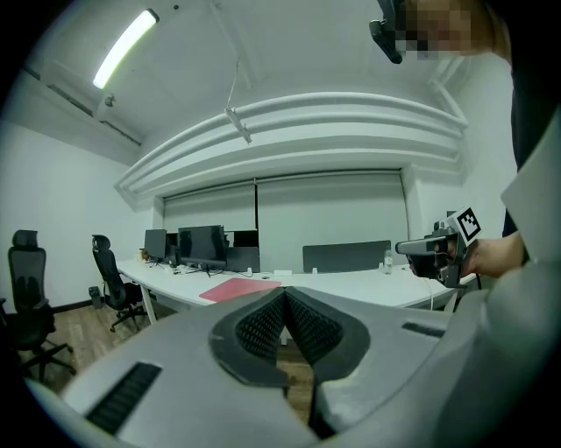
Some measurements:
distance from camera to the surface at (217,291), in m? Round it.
Roughly 0.78m
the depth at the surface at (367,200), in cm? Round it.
Roughly 129cm
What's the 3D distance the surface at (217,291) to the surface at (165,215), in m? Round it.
Roughly 2.03m
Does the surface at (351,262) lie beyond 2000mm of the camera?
Nope
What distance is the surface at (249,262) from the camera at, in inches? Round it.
Roughly 48in
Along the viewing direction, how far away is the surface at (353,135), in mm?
Roughly 1060mm
